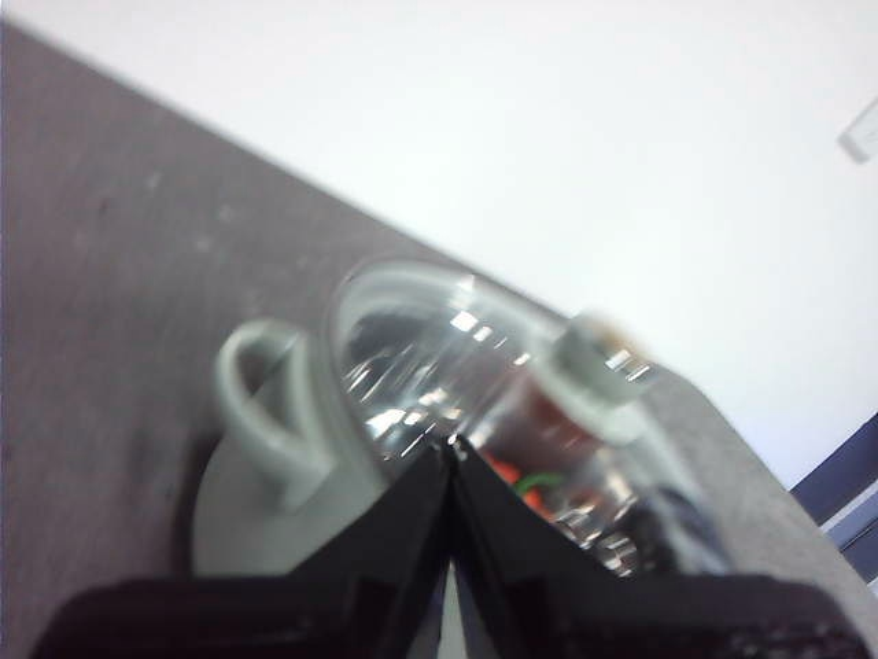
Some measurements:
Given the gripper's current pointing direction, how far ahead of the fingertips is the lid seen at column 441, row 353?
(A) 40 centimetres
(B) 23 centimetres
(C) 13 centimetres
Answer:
B
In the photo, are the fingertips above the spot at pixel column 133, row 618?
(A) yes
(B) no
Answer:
A
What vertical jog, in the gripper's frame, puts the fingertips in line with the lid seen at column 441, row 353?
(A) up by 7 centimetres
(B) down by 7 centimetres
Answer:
B
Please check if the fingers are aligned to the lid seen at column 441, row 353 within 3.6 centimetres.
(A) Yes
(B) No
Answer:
B
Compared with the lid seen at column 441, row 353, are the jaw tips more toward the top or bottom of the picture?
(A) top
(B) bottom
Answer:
B
